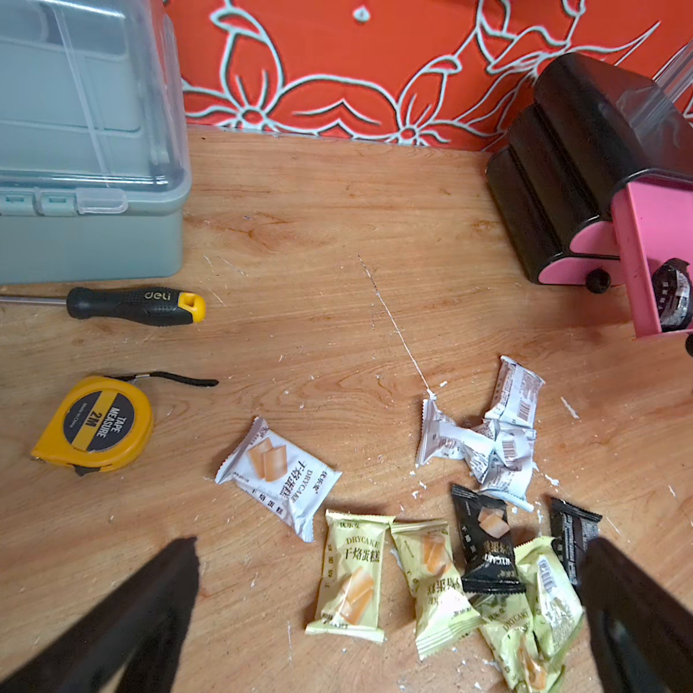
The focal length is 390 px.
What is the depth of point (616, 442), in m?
0.440
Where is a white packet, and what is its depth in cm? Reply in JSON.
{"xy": [284, 477], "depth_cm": 29.5}
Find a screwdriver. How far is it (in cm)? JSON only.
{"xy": [157, 306], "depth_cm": 31.9}
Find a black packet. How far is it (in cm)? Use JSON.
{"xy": [488, 552], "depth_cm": 30.7}
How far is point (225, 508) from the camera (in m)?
0.285
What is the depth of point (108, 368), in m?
0.304
